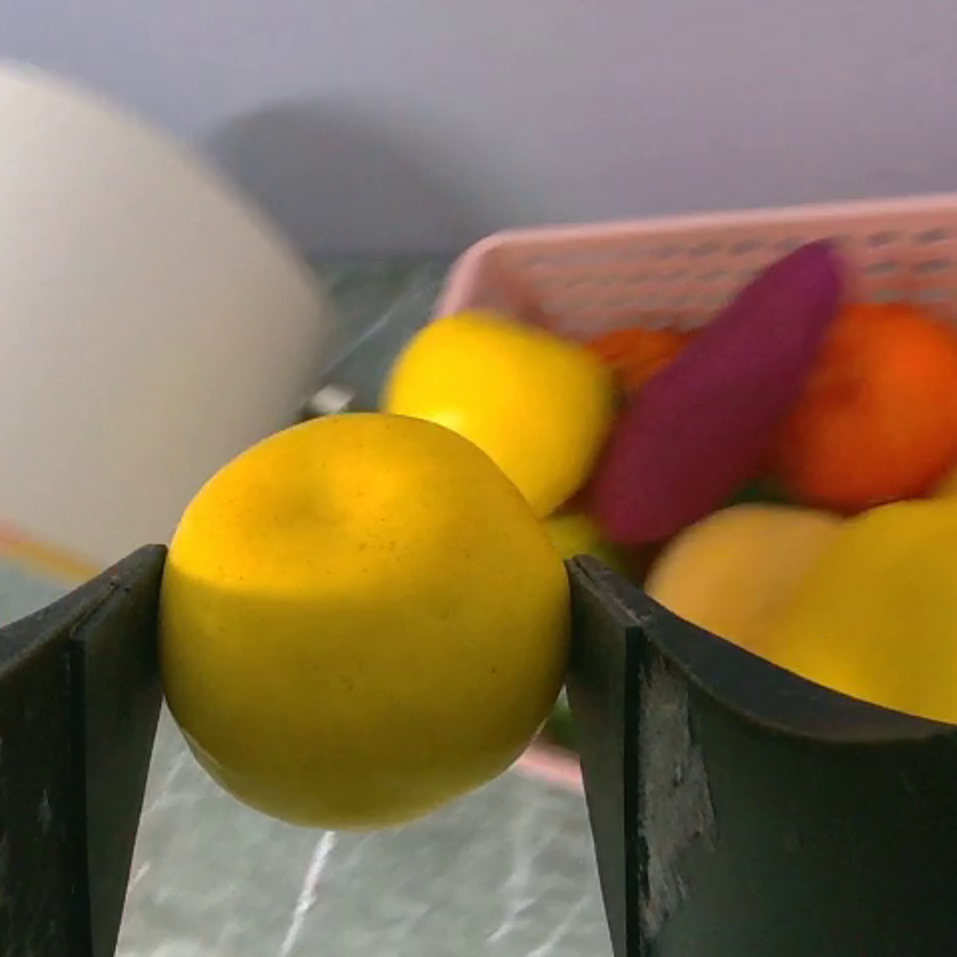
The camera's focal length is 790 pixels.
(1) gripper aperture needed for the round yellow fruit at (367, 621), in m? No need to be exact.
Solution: 0.06
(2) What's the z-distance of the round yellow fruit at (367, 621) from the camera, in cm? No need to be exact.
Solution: 11
